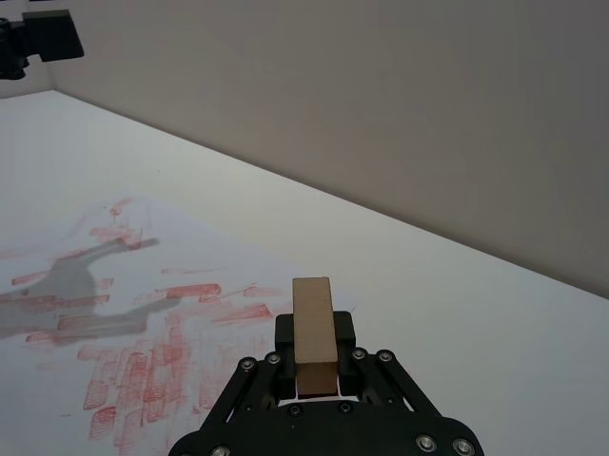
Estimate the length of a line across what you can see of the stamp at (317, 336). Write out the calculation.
Real size ≈ 1.7 cm
Edge pixels: (293, 338), (335, 336)
Size in pixels = sqrt((335 - 293)^2 + (338 - 336)^2) = 42 px
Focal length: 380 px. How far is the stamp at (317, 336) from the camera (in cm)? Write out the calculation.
Distance = focal length * real size / size in pixels = 380 * 1.7 / 42 = 15.4 cm
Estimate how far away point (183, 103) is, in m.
0.538
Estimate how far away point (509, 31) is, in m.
0.301
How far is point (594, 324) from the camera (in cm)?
28.9
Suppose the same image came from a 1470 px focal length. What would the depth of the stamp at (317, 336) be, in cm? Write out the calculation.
Distance = focal length * real size / size in pixels = 1470 * 1.7 / 42 = 59.5 cm
